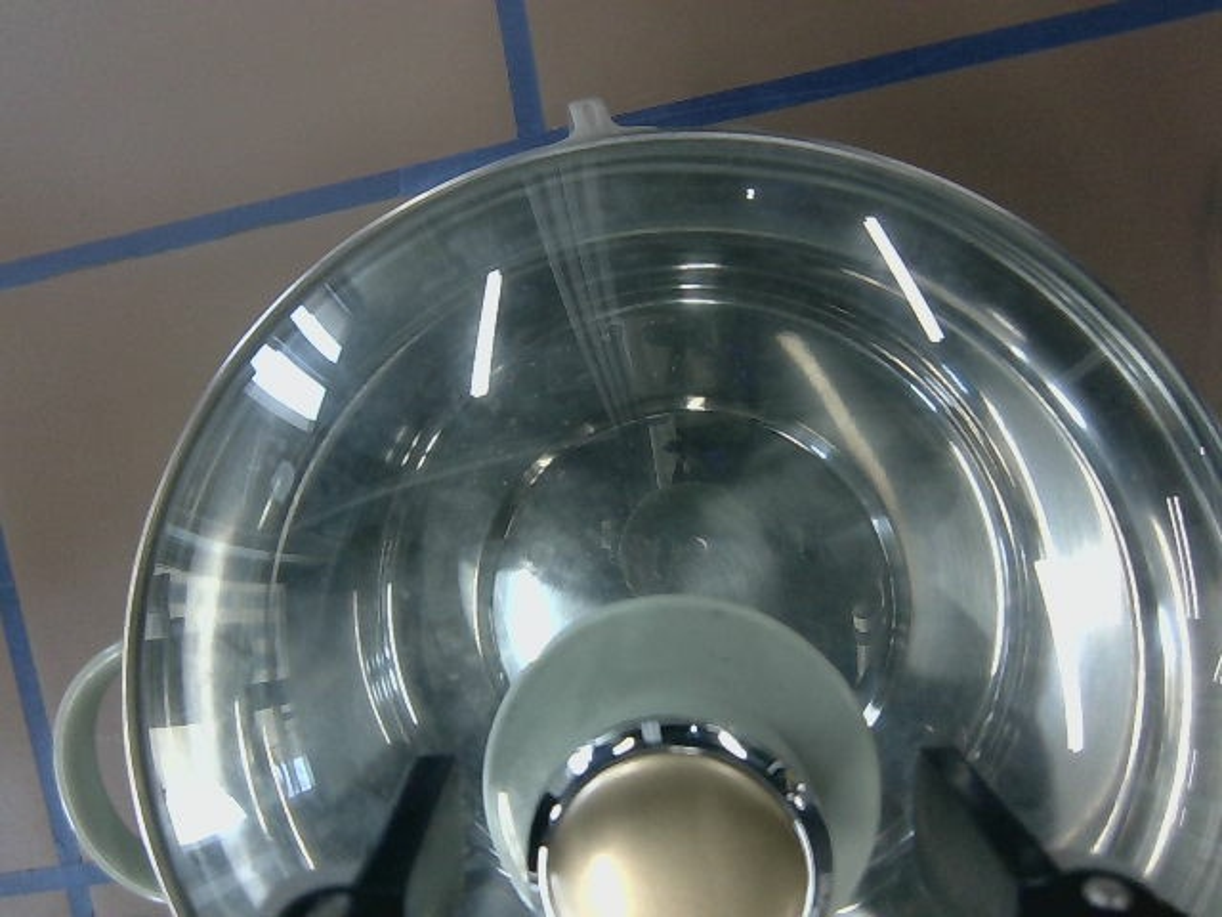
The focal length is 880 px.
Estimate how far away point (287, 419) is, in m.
0.201
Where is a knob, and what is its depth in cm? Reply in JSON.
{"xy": [688, 841], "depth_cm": 12.5}
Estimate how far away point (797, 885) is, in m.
0.125
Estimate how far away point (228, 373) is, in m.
0.183
